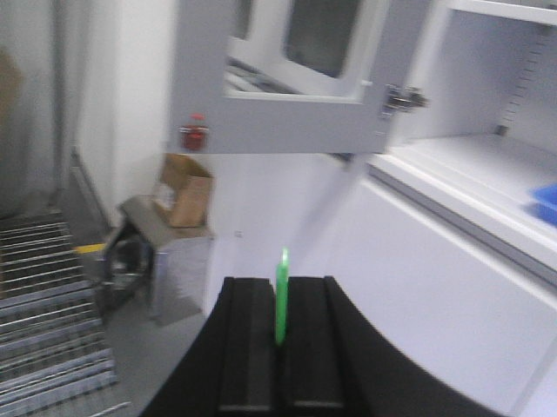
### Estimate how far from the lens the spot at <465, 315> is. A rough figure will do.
68 centimeters.

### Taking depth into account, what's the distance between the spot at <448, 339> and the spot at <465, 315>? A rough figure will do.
6 centimeters.

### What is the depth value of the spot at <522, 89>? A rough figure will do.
101 centimeters.

